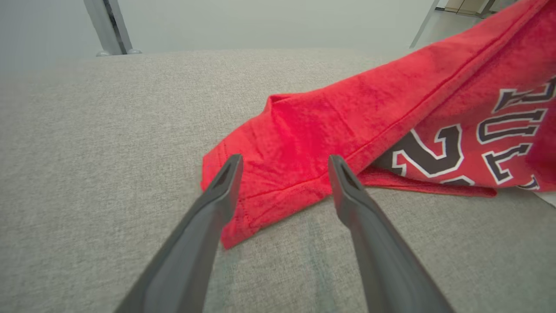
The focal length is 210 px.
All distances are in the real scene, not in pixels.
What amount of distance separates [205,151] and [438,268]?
17.7 cm

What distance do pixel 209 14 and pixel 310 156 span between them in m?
0.535

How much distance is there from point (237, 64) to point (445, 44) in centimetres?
22.0

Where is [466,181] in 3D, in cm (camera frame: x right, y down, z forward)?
(14.0, 2.4, 15.2)

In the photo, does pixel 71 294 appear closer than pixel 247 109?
Yes

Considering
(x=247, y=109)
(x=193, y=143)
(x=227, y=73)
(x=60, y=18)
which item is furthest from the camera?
(x=60, y=18)

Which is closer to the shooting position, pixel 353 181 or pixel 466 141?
pixel 353 181

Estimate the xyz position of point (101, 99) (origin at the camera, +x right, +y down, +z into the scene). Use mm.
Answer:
(-160, -46, 188)

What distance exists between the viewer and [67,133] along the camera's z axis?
0.510 feet

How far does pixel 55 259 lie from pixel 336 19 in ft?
2.433

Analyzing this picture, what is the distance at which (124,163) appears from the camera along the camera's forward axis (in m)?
0.144

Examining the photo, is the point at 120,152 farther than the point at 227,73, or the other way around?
the point at 227,73

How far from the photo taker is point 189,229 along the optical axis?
0.067 meters

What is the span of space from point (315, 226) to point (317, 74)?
0.209m

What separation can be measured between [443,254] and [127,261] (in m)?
0.192

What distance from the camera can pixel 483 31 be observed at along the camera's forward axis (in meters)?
0.127

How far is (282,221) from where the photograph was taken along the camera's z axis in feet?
0.435

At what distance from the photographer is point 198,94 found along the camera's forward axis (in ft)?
0.688

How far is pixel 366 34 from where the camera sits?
689 mm

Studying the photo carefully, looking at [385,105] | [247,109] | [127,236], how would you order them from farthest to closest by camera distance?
[247,109] → [385,105] → [127,236]

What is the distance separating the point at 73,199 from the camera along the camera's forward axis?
12.3cm

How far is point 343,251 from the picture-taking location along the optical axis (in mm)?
127

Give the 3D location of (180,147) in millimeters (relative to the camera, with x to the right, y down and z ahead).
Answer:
(-72, -2, 159)
